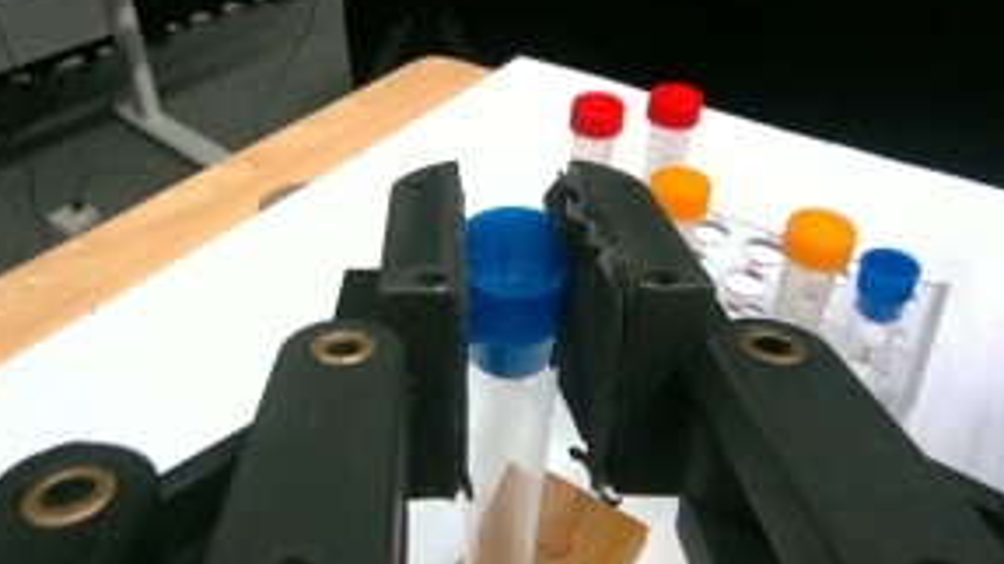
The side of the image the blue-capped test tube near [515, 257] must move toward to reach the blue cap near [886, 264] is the right.
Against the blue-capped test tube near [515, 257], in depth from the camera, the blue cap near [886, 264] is farther.
